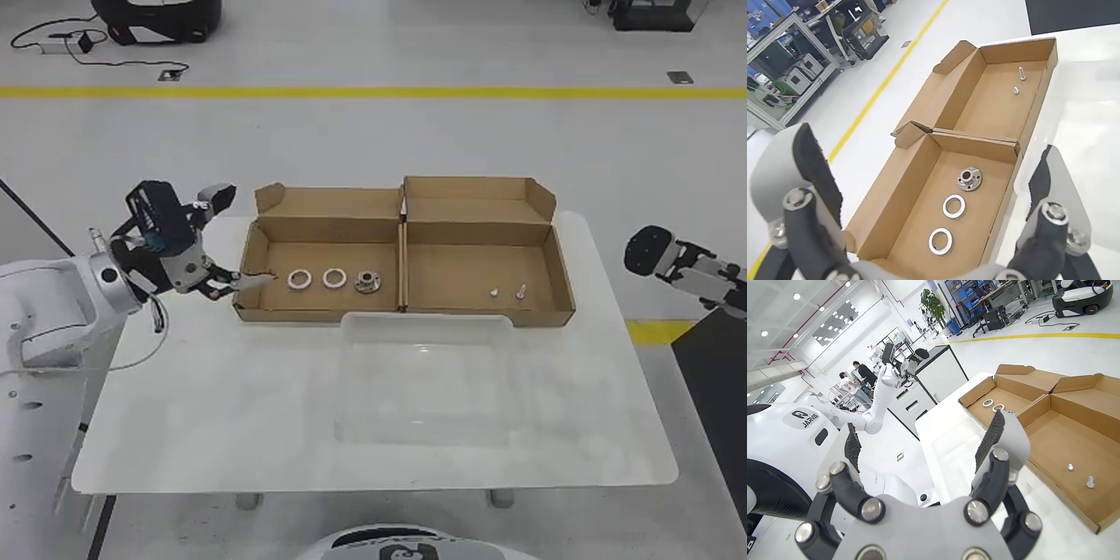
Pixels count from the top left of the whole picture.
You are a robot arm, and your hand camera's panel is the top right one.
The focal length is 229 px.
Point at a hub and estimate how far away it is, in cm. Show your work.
Position in the image: (968, 178)
Edges: (957, 179), (981, 179)
Span in pixels = 981 - 957 = 24 px
Physical span ~ 5.3 cm
Depth = focal length * physical span / span in pixels = 229 * 5.3 / 24 = 50.6 cm
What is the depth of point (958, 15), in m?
2.651
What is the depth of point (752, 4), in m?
5.216
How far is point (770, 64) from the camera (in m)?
2.976
